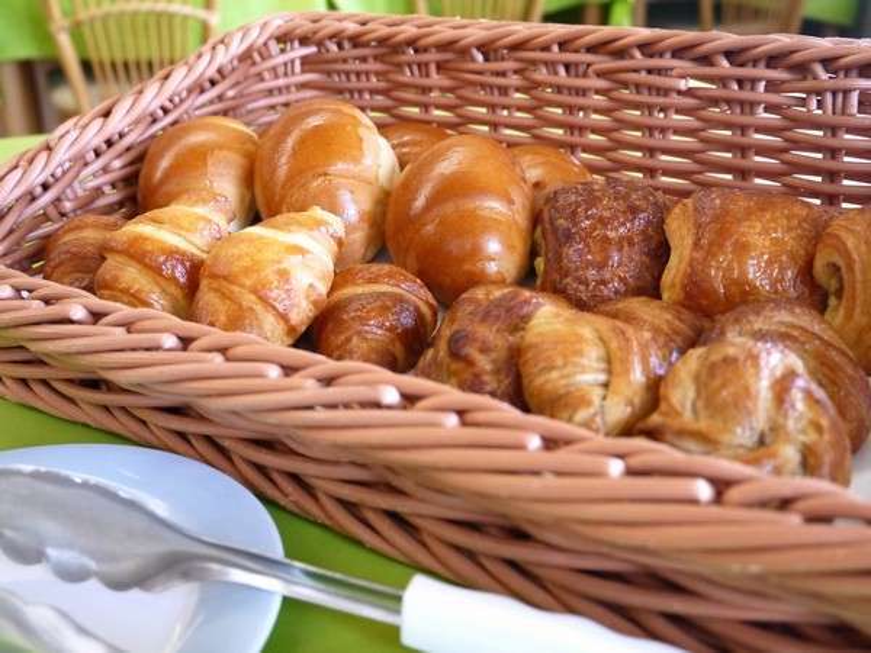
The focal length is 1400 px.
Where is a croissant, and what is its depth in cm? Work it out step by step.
Location: (751, 411)
Edge pixels: (662, 380), (848, 443)
Size in pixels = sqrt((848 - 662)**2 + (443 - 380)**2) = 196 px
Actual size ~ 7.6 cm
Depth = focal length * actual size / size in pixels = 1400 * 7.6 / 196 = 54.3 cm
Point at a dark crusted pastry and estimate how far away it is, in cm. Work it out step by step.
Location: (484, 340)
Edge pixels: (449, 383), (527, 289)
Size in pixels = sqrt((527 - 449)**2 + (383 - 289)**2) = 122 px
Actual size ~ 5.4 cm
Depth = focal length * actual size / size in pixels = 1400 * 5.4 / 122 = 62.0 cm
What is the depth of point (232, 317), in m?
0.67
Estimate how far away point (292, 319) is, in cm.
67.0
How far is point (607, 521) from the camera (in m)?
0.49
